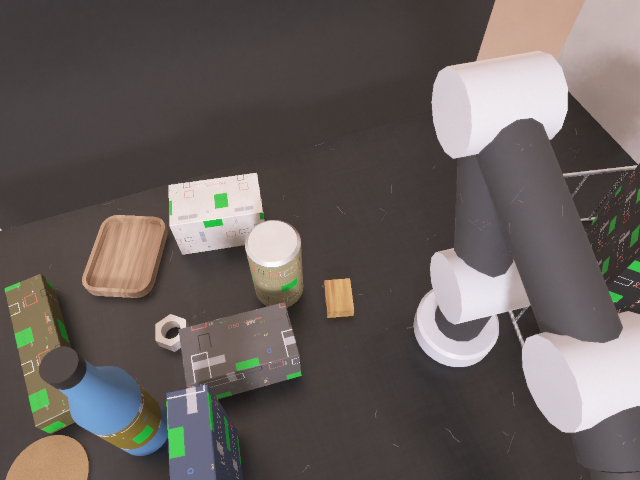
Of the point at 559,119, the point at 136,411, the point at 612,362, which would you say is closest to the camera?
the point at 612,362

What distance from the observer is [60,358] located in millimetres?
395

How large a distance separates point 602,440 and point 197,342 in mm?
401

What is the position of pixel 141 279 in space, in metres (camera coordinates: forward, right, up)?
(0.691, -0.248, -0.055)

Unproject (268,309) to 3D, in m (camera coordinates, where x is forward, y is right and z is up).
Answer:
(0.586, -0.061, -0.082)

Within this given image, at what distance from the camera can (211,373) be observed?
545 millimetres

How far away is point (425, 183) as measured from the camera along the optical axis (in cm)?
78.8

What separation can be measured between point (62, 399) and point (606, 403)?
54.6cm

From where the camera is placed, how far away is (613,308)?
0.39m

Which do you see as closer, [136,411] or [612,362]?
[612,362]

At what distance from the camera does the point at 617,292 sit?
0.56 meters

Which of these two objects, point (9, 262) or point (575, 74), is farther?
point (575, 74)

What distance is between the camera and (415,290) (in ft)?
2.25

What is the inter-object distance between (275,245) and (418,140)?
0.38 metres

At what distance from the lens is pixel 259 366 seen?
1.811 ft

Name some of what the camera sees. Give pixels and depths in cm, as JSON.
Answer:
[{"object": "box", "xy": [34, 342], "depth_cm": 60.2}, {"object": "block", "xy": [338, 298], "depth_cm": 65.9}]

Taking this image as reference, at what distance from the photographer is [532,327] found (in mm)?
657

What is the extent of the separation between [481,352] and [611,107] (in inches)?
20.10
